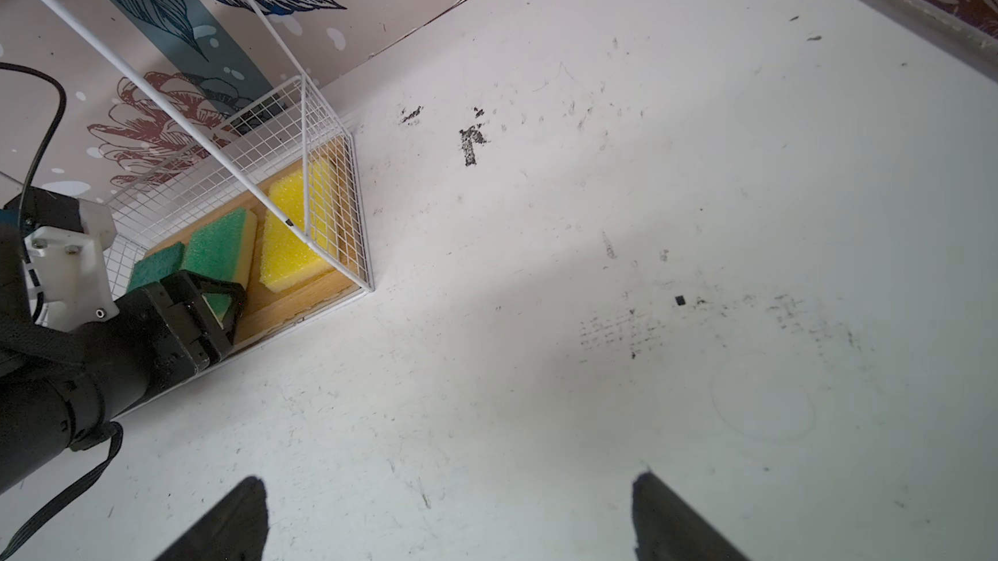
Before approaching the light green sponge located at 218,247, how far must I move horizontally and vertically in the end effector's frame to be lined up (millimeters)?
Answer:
Aligning the claw with the light green sponge located at 218,247 in the end effector's frame takes 223 mm left and 63 mm down.
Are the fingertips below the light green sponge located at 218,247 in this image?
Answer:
Yes.
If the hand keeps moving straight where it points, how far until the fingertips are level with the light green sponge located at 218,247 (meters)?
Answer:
Approximately 0.292 m.
